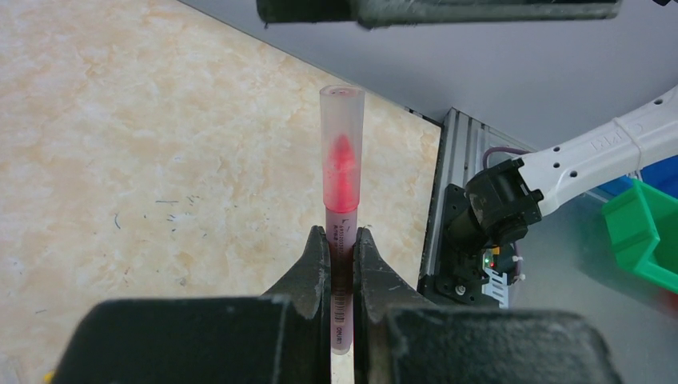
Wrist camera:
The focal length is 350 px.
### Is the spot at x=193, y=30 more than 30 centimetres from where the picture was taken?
yep

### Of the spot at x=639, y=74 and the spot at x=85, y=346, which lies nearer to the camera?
spot at x=85, y=346

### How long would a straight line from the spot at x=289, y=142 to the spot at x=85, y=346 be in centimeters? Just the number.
50.3

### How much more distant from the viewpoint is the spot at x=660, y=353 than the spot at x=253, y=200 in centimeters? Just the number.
7.5

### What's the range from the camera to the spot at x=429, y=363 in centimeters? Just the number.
3.1

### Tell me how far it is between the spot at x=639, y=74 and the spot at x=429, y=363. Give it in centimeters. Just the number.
76.4

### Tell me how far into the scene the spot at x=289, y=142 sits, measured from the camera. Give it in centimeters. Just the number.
52.4

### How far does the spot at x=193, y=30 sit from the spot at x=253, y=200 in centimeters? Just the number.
35.3

